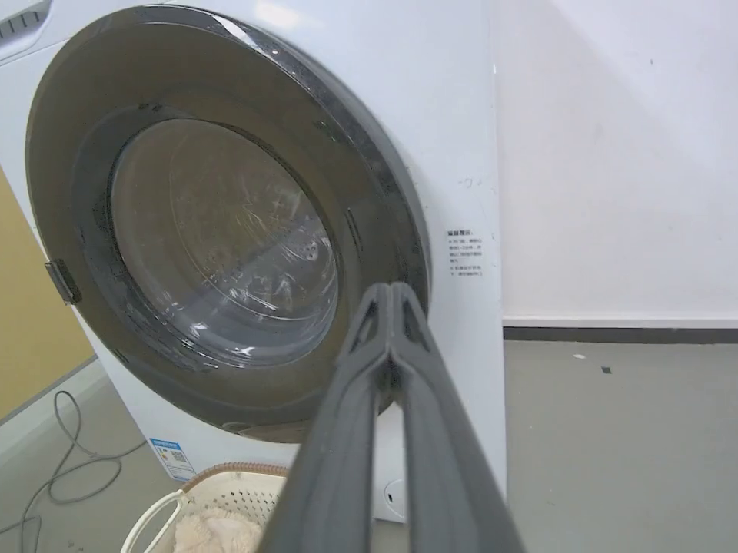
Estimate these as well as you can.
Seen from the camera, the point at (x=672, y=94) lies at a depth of 25 inches.
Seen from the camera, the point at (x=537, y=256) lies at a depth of 33 inches.
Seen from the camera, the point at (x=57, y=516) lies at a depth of 29 inches.
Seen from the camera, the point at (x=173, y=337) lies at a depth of 20 inches.
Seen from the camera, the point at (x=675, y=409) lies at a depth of 27 inches.
